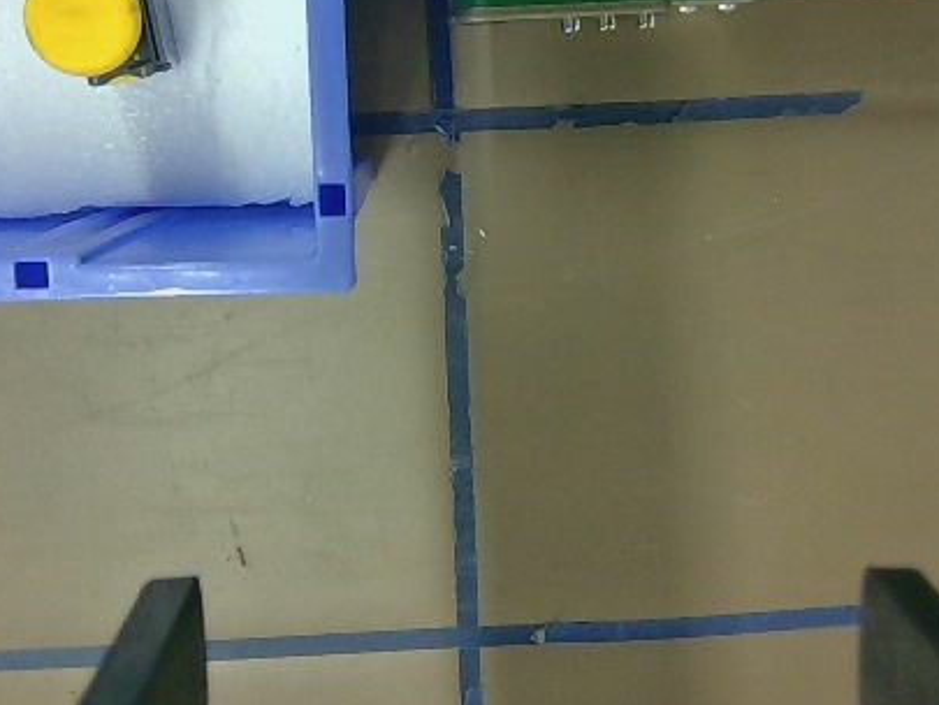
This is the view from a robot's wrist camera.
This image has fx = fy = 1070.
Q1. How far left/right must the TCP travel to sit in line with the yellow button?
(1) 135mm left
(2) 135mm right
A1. 1

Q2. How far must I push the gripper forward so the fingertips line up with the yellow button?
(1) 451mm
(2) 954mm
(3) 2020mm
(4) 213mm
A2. 4

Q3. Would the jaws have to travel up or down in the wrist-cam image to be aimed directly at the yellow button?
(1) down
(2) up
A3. 2

